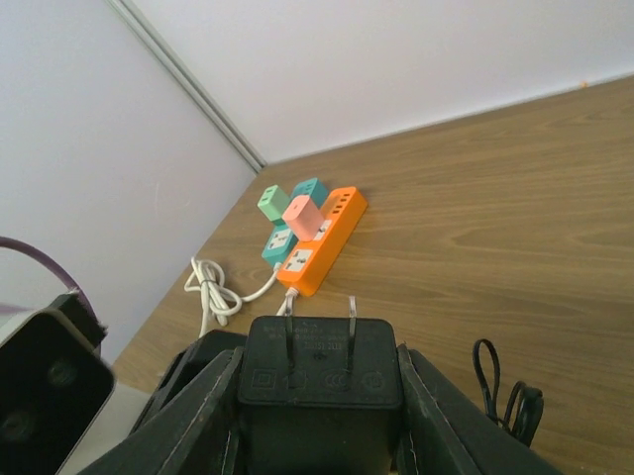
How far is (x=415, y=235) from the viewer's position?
0.436 metres

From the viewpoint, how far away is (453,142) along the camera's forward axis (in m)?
0.515

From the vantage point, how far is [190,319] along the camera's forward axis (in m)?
0.608

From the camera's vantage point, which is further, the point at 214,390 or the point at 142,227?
the point at 142,227

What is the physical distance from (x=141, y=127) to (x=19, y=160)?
21.2 centimetres

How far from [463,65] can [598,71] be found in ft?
0.500

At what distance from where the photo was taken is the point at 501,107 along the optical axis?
1.652 ft

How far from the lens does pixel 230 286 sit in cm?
60.2

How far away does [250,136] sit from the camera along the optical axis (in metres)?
0.874

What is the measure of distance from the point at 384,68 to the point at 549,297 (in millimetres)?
411

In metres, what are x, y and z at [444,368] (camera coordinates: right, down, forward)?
(0.101, 0.104, 0.310)

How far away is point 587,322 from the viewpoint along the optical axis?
0.270 meters

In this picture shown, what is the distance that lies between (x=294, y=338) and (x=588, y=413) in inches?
9.45

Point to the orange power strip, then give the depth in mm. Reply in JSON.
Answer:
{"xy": [319, 242], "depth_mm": 483}

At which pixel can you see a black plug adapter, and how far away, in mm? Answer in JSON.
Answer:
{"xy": [322, 381], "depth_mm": 82}

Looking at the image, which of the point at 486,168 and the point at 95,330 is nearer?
the point at 95,330

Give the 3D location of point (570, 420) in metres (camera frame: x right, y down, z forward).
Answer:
(0.157, 0.113, 0.239)

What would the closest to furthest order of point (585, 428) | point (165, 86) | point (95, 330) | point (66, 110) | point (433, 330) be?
point (95, 330) → point (585, 428) → point (433, 330) → point (66, 110) → point (165, 86)

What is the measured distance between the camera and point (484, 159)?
1.487 ft
